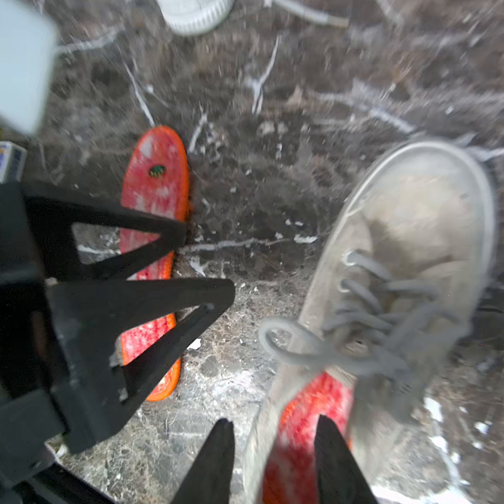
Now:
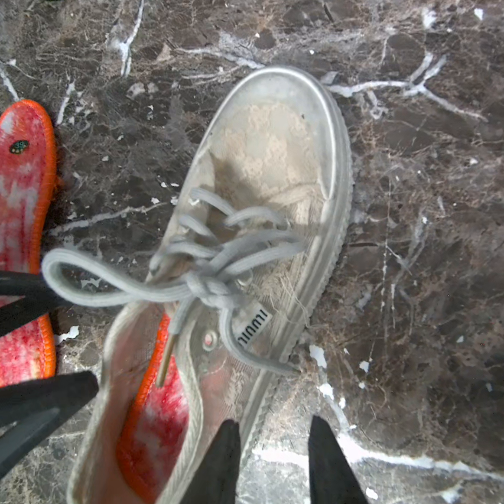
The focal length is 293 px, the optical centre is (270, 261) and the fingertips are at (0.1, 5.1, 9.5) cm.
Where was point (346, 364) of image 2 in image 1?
[461, 422]
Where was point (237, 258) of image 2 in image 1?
[411, 335]
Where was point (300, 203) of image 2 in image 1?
[453, 278]
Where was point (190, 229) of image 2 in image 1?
[355, 294]
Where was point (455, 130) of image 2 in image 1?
out of view
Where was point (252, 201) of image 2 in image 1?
[398, 264]
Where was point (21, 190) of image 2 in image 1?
[160, 212]
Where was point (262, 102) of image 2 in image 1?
[420, 176]
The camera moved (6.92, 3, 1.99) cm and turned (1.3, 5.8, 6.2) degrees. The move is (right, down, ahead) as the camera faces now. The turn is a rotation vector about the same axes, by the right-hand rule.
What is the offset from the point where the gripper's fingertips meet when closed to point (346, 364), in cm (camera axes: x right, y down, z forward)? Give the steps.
In image 1: (461, 422)
Lens distortion: small
Without the rotation = (461, 422) rotated by (-1.3, -5.8, -6.2) degrees = (439, 402)
Disparity in x = 439 - 346 = 93 px
Pixels from centre = 439 - 270 = 169 px
Depth = (focal length × move right - pixels from centre × move ahead) / disparity = (293 × 6.92 - 169 × 1.99) / 93 = (2027.56 - 336.31) / 93 = 1691.25 / 93 = 18.2 cm
Right of the camera ≈ 4.7 cm
Down from the camera ≈ 5.9 cm
From the fingertips = (right, down, depth) - fingertips = (4.7, 5.9, 18.2) - (0.1, 5.1, 9.5) = (4.6, 0.8, 8.7) cm
Is that point where the fingertips would close? no
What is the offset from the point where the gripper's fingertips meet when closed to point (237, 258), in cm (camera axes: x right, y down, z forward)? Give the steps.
In image 1: (411, 335)
Lens distortion: small
Without the rotation = (411, 335) rotated by (-1.3, -5.8, -6.2) degrees = (384, 325)
Disparity in x = 384 - 237 = 147 px
Pixels from centre = 384 - 270 = 114 px
Depth = (focal length × move right - pixels from centre × move ahead) / disparity = (293 × 6.92 - 114 × 1.99) / 147 = (2027.56 - 226.86) / 147 = 1800.7 / 147 = 12.2 cm
Right of the camera = (x - centre x) × depth / focal length = (237 - 270) × 12.2 / 293 = -1.4 cm
Down from the camera = (y - centre y) × depth / focal length = (258 - 261) × 12.2 / 293 = -0.1 cm
From the fingertips = (right, down, depth) - fingertips = (-1.4, -0.1, 12.2) - (0.1, 5.1, 9.5) = (-1.5, -5.2, 2.7) cm
Is that point where the fingertips would close? no
